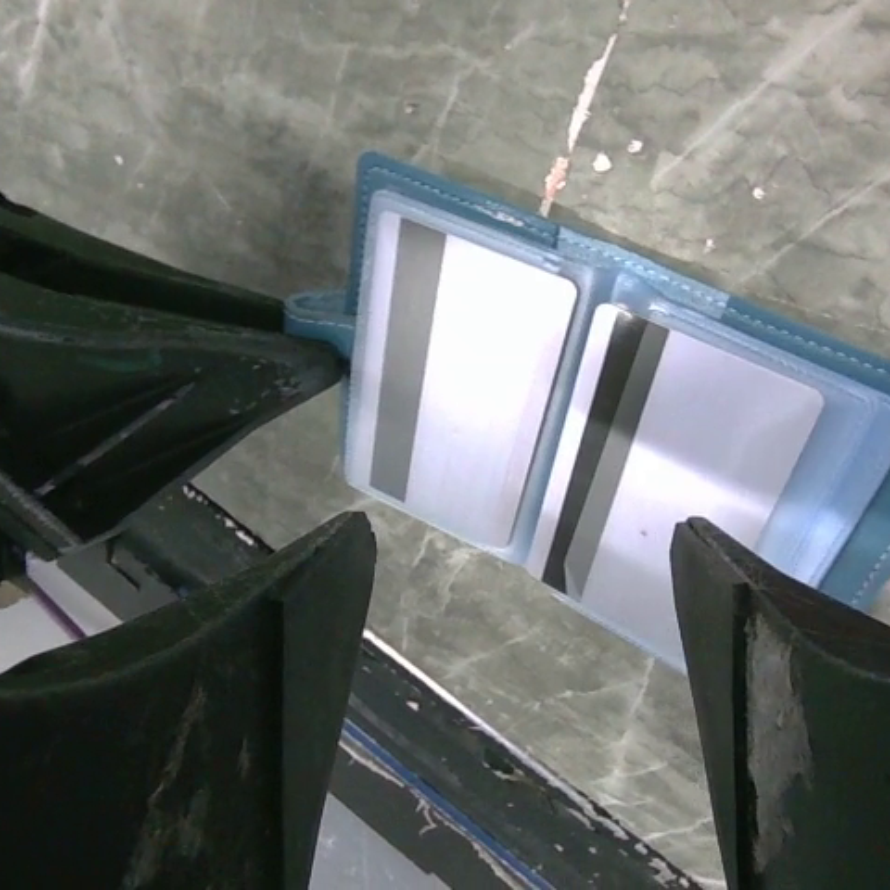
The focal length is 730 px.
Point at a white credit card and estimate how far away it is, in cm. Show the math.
Location: (681, 431)
Edge pixels: (559, 446), (760, 533)
Size in pixels = sqrt((760 - 559)^2 + (533 - 446)^2) = 219 px
Actual size ≈ 5.3 cm
Distance = focal length * actual size / size in pixels = 730 * 5.3 / 219 = 17.7 cm
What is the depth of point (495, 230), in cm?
17.4
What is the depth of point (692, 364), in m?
0.162
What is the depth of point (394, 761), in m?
0.307
